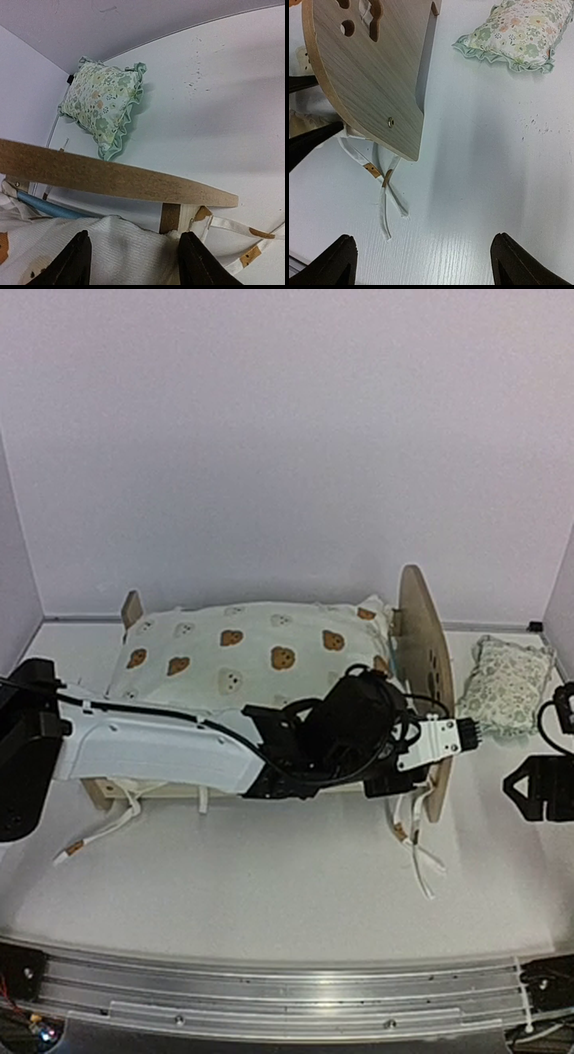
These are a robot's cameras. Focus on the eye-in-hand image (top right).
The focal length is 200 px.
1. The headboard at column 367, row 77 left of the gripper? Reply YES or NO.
YES
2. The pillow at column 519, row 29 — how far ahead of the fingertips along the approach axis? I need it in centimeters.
24.2 centimeters.
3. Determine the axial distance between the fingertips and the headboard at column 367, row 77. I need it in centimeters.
Something like 12.1 centimeters.
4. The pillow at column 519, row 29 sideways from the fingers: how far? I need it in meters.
I'd say 0.145 meters right.
